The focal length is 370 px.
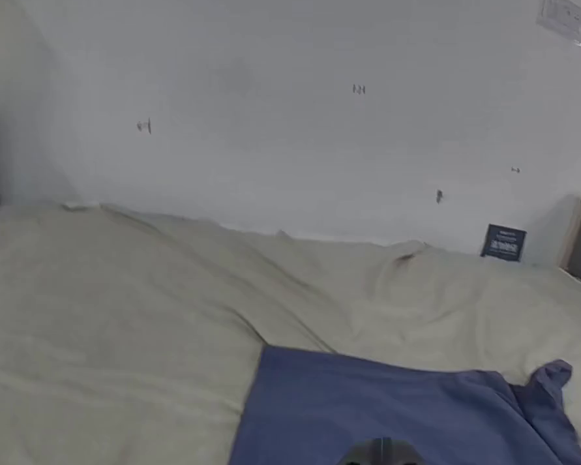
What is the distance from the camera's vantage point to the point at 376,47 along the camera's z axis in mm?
1054

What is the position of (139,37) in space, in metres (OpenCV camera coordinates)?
(-0.501, -0.614, 1.042)

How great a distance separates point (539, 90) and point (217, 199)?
117.6 cm

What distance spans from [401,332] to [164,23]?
1109mm

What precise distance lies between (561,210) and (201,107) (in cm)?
135.6

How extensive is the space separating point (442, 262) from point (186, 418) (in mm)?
856

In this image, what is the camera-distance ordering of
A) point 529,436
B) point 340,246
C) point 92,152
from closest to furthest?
point 529,436, point 340,246, point 92,152

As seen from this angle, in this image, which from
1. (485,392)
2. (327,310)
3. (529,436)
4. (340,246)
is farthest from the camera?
(340,246)

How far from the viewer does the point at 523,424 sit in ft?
1.100

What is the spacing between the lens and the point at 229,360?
47.2 centimetres

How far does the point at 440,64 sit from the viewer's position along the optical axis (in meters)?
1.063

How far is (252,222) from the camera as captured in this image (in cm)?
120.3

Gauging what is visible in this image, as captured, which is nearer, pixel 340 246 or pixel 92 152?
pixel 340 246

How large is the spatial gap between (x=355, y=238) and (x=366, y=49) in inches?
23.67

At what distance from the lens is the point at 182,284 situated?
666mm

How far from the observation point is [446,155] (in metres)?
1.147

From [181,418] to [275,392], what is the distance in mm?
117

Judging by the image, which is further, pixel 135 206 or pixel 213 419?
pixel 135 206

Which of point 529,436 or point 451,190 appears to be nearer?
point 529,436

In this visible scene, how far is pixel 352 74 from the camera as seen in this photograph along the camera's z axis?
108.0 cm

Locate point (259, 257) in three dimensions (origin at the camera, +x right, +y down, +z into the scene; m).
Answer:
(-0.072, 0.055, 0.853)

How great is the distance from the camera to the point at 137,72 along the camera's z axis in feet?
3.525

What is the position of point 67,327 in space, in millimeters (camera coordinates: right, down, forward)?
(-337, 126, 487)
